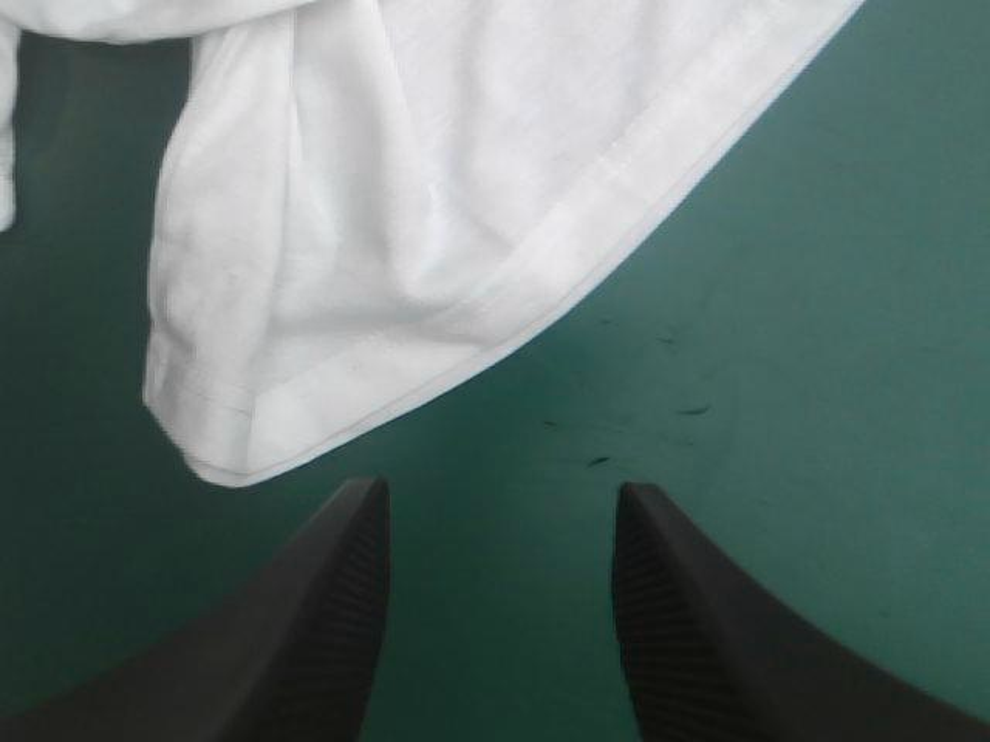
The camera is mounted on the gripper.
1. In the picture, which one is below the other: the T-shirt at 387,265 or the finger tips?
the finger tips
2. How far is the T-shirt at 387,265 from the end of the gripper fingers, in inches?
4.5 in
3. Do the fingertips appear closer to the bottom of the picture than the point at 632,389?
yes
